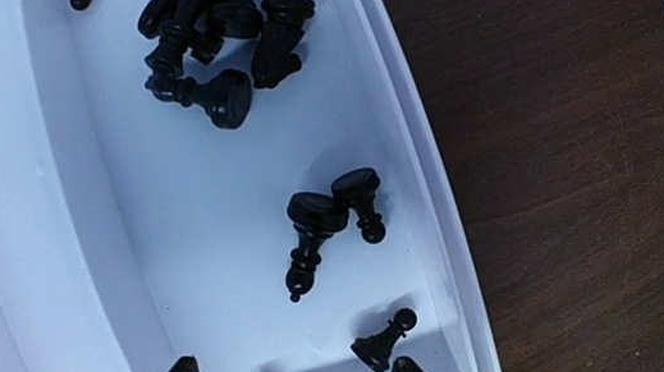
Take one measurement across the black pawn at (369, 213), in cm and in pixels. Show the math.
True size ≈ 2.5 cm
Edges: (349, 172), (383, 240)
Apparent size = sqrt((383 - 349)^2 + (240 - 172)^2) = 76 px
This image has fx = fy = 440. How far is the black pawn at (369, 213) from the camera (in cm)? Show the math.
Depth = focal length * true size / apparent size = 440 * 2.5 / 76 = 14.5 cm
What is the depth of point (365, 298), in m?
0.14
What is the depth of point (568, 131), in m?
0.14
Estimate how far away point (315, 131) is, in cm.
14.6
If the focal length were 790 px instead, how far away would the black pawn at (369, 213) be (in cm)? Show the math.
Depth = focal length * true size / apparent size = 790 * 2.5 / 76 = 26.0 cm
